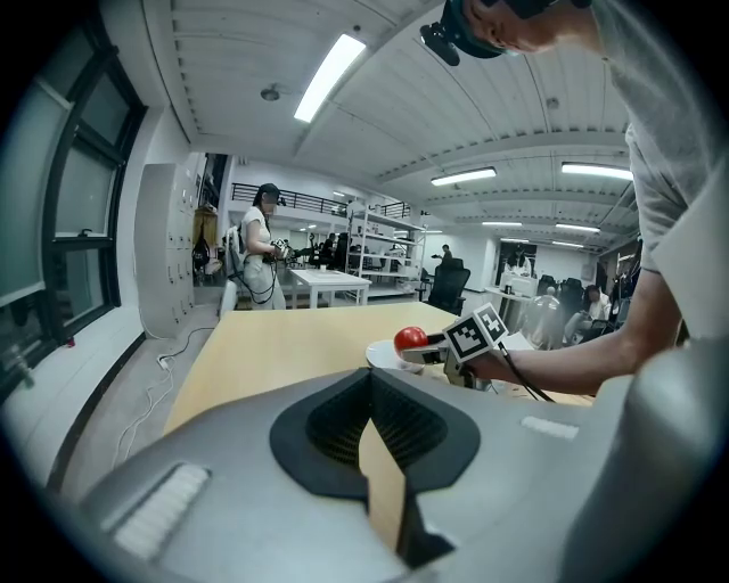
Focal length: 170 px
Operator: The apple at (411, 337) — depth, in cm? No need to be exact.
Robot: 36cm.
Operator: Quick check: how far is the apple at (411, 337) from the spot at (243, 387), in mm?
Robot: 352mm.
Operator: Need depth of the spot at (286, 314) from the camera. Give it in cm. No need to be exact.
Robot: 62cm.
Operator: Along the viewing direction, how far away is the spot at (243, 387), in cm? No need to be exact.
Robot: 25cm.
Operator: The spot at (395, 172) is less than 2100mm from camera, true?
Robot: No.
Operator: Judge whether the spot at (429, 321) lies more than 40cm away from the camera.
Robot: Yes.
